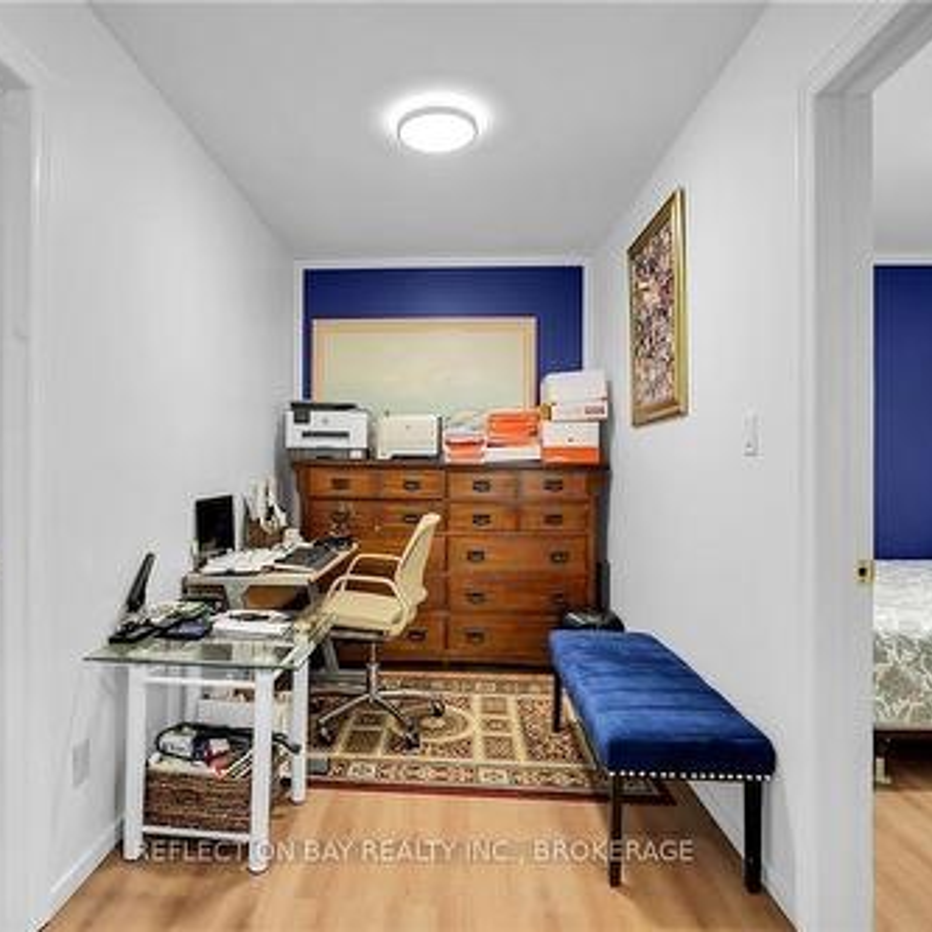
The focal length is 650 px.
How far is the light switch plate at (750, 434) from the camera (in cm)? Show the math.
Edges: (751, 413), (751, 457)
True span ≈ 13.0 cm
Span in pixels = 457 - 413 = 44 px
Distance = focal length · true span / span in pixels = 650 · 13.0 / 44 = 192.0 cm
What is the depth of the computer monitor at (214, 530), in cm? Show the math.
Edges: (214, 496), (216, 556)
True span ≈ 26.3 cm
Span in pixels = √((216 - 214)² + (556 - 496)²) = 60 px
Distance = focal length · true span / span in pixels = 650 · 26.3 / 60 = 284.9 cm
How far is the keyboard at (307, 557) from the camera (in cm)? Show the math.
Edges: (276, 560), (348, 552)
True span ≈ 33.5 cm
Span in pixels = √((348 - 276)² + (560 - 552)²) = 72 px
Distance = focal length · true span / span in pixels = 650 · 33.5 / 72 = 302.4 cm
